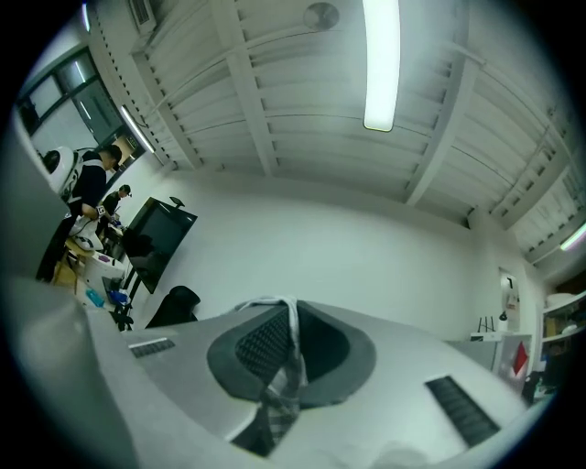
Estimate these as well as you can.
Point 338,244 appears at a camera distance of 1113 millimetres.
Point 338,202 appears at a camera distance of 1350 millimetres.
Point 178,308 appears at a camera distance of 839 millimetres.
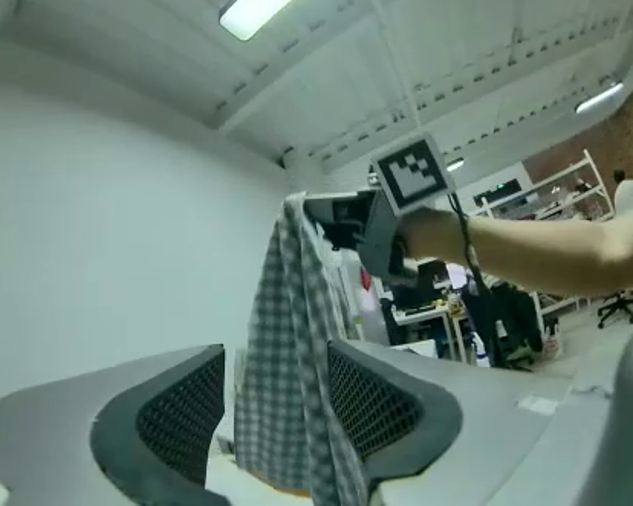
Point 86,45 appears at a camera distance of 577 millimetres.
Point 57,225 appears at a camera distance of 540 millimetres.
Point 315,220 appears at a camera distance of 265 millimetres.
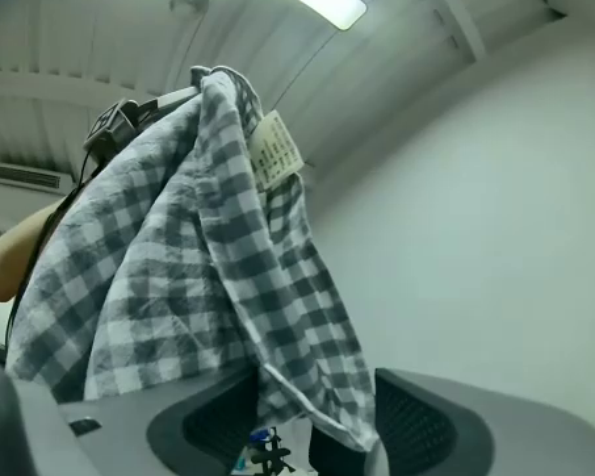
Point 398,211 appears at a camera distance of 1095 millimetres.
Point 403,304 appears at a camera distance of 884 millimetres.
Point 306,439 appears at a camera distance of 1050 millimetres.
